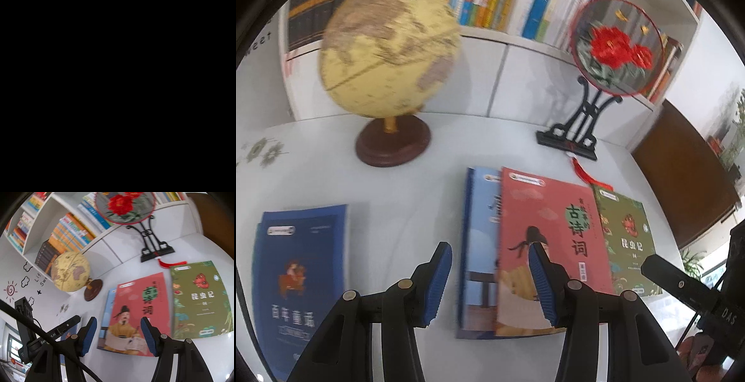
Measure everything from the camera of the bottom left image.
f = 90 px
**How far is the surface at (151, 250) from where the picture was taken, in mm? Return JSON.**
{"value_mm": 362}

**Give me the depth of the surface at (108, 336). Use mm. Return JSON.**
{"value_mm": 233}

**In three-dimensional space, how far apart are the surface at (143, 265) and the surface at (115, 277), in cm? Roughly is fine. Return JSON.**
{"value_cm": 14}

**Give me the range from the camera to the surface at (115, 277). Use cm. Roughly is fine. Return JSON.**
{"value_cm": 41}

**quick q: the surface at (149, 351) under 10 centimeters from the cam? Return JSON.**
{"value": false}

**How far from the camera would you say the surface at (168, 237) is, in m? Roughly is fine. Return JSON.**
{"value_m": 0.31}

